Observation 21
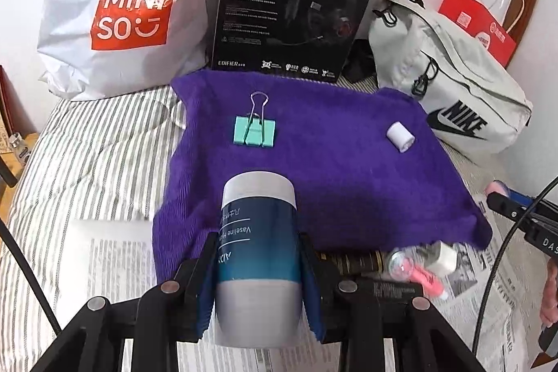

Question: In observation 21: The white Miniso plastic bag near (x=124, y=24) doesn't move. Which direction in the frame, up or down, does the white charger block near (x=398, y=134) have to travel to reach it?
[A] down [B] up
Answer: B

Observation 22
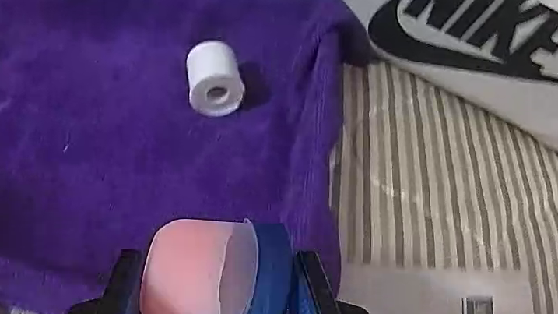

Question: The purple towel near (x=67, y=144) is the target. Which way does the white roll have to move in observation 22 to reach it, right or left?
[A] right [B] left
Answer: B

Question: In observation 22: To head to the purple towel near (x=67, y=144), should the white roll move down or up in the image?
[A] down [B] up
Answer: A

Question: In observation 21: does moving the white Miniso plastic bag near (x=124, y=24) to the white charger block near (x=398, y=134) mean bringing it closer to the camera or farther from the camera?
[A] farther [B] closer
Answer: A

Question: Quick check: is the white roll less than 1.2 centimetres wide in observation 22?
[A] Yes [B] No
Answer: B

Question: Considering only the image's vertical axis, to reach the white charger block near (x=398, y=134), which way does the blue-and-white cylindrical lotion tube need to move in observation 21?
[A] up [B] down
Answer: A

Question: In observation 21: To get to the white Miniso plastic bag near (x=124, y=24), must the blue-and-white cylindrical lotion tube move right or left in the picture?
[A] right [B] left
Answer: B

